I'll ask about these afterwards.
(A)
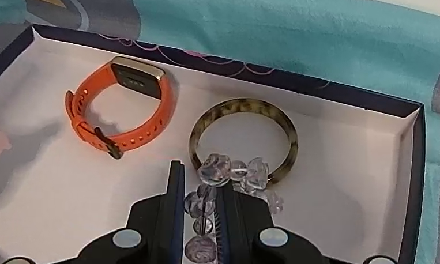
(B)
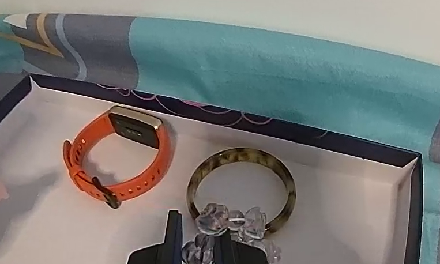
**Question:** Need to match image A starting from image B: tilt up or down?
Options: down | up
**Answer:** down

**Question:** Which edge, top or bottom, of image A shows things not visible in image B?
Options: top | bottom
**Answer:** bottom

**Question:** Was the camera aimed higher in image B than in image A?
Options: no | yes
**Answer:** yes

